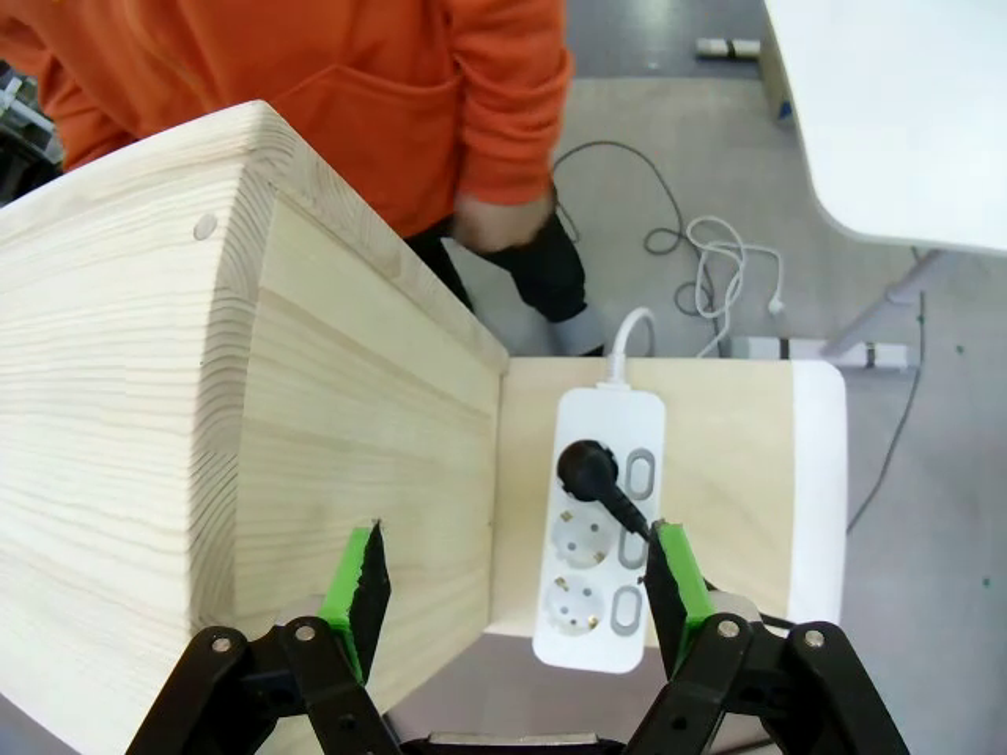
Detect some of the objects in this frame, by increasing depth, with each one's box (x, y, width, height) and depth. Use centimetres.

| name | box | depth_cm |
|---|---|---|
| wooden box | [0, 102, 793, 653] | 12.8 |
| white power strip | [533, 389, 133, 284] | 32.7 |
| white cable | [598, 307, 58, 82] | 37.6 |
| white table | [766, 0, 241, 355] | 43.0 |
| white power strip | [727, 337, 192, 34] | 117.6 |
| black cable | [552, 140, 172, 217] | 131.4 |
| white cable | [686, 215, 98, 144] | 131.6 |

